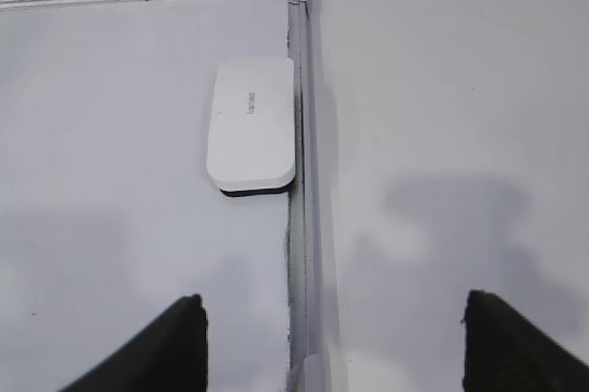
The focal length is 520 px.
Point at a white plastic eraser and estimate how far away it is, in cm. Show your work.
Location: (252, 150)
Opposite edges: (209, 125), (294, 125)
Apparent size = 294 - 209 = 85 px
Physical size ≈ 6.1 cm
Distance = focal length × physical size / apparent size = 520 × 6.1 / 85 = 37.3 cm
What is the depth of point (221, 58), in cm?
47.9
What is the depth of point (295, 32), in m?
0.498
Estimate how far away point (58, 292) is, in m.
0.338
